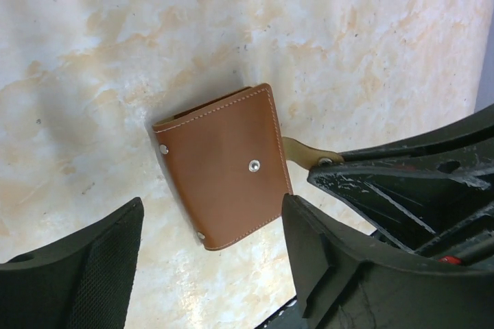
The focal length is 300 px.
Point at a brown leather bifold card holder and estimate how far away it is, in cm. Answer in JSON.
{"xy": [221, 142], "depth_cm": 19.2}
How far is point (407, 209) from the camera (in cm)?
17.7
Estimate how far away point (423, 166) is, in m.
0.156
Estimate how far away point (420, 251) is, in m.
0.177
